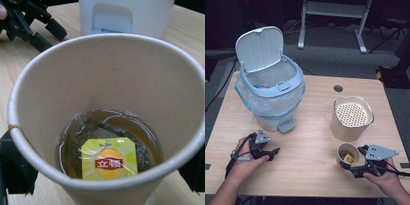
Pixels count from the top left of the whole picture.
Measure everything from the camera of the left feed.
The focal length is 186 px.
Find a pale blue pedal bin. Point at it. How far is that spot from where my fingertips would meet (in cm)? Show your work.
Where the fingertips would meet: pixel (102, 113), depth ≈ 11.2 cm
Pale blue pedal bin: pixel (125, 15), depth ≈ 30.3 cm
Forward = object depth - fingertip depth = 30.3 - 11.2 = 19.1 cm
Right of the fingertips ≈ 5.2 cm
Down from the fingertips ≈ -15.0 cm
Total distance = √(forward² + right² + down²) = √(19.1² + 5.2² + (-15.0)²) = 24.8 cm
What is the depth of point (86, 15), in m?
0.335
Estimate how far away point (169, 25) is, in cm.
43.2
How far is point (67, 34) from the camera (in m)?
0.391
